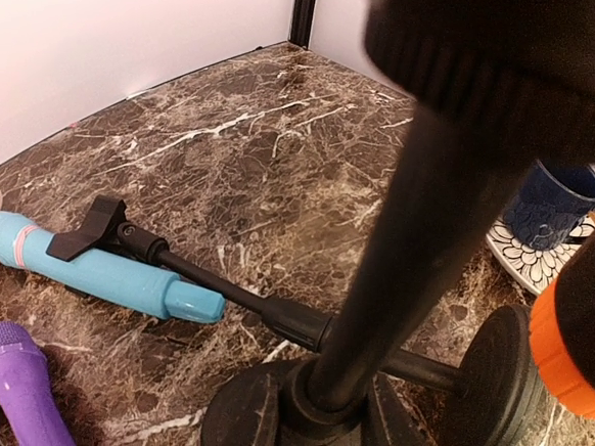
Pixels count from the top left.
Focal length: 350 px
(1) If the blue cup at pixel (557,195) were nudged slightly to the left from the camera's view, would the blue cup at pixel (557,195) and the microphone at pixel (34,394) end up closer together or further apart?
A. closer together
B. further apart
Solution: A.
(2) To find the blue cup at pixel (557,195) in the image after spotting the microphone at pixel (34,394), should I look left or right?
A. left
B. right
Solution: B.
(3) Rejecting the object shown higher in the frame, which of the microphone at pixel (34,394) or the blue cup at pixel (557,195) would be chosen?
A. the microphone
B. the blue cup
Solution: A.
